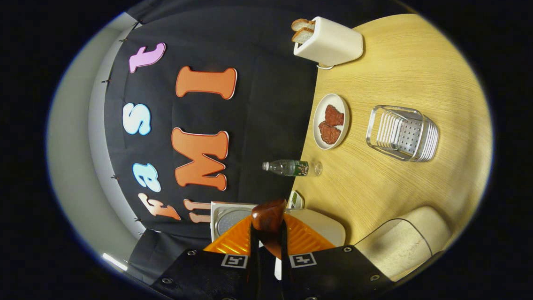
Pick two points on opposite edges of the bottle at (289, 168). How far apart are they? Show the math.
Actual span ~ 20.6 cm
Edges: (262, 168), (321, 168)
Apparent span = 321 - 262 = 59 px
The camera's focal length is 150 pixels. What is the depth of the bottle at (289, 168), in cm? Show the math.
Depth = focal length * actual span / apparent span = 150 * 20.6 / 59 = 52.4 cm
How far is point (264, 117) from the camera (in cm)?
65.5
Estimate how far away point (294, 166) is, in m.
0.492
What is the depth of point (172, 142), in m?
0.634
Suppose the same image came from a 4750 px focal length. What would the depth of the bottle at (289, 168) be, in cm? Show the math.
Depth = focal length * actual span / apparent span = 4750 * 20.6 / 59 = 1658.5 cm
